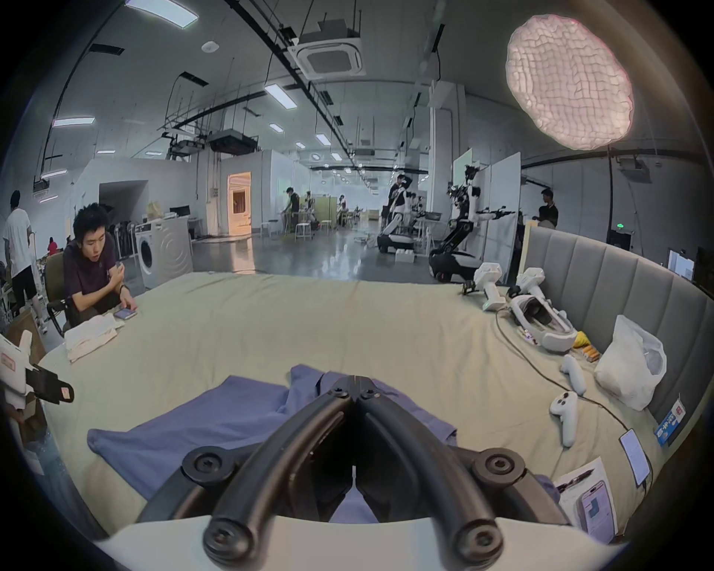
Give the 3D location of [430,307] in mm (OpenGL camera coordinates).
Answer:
(269, -80, -750)

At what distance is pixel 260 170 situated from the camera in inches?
230.92

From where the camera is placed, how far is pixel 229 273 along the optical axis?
1.049m

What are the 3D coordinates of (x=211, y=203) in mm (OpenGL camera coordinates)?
(-5010, 2827, -5747)

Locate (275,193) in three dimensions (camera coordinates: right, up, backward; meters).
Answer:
(-2.702, 3.038, -6.203)

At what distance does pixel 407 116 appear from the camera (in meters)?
5.381

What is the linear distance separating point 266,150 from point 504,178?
6853mm

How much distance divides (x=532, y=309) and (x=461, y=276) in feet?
6.195

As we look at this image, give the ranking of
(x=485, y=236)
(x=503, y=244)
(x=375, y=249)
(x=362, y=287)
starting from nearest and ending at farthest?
(x=362, y=287) < (x=503, y=244) < (x=485, y=236) < (x=375, y=249)

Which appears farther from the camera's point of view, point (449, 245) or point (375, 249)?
point (375, 249)

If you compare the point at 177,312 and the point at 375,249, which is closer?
the point at 177,312

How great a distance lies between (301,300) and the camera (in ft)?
2.507

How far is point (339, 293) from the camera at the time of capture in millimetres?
844

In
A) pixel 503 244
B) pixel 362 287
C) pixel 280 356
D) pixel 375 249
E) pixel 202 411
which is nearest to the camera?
pixel 202 411

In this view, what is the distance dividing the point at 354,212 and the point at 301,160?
298.4 cm

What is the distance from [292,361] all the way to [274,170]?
725.6 centimetres

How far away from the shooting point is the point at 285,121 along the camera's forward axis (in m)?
5.230

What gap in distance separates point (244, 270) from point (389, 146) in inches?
256.32

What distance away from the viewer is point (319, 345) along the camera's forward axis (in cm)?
50.8

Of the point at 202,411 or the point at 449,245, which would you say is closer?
the point at 202,411

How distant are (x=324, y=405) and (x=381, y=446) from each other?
3.0cm

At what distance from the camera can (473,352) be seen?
483 mm

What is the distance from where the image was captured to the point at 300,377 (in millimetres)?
391
